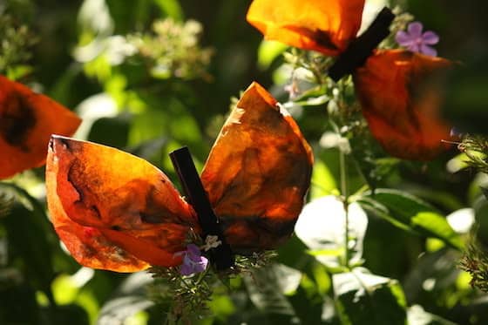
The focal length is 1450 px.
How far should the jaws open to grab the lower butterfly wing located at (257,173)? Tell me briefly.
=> 0.060 m, roughly.
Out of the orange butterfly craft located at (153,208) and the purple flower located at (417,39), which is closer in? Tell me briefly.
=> The orange butterfly craft.
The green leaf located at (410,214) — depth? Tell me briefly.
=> About 0.936 m.
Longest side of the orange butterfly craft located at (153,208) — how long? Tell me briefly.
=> Roughly 0.147 m at its longest.
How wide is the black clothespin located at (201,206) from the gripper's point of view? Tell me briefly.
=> I'd put it at 0.009 m.
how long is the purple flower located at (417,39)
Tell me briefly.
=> I'd guess 0.028 m.
